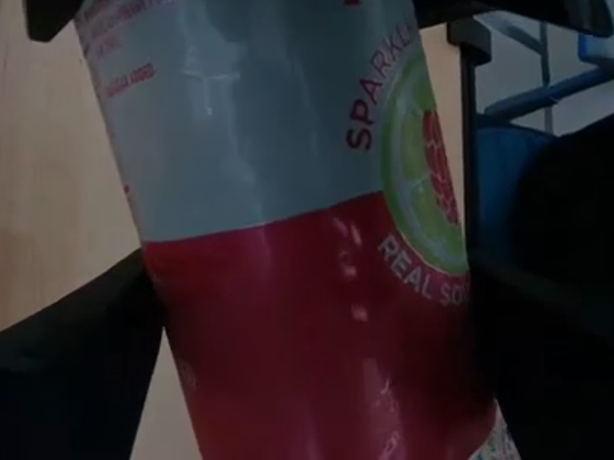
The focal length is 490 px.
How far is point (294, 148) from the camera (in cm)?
7.4
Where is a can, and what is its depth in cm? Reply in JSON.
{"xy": [248, 29], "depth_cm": 7.1}
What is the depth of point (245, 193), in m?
0.075
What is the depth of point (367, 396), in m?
0.077
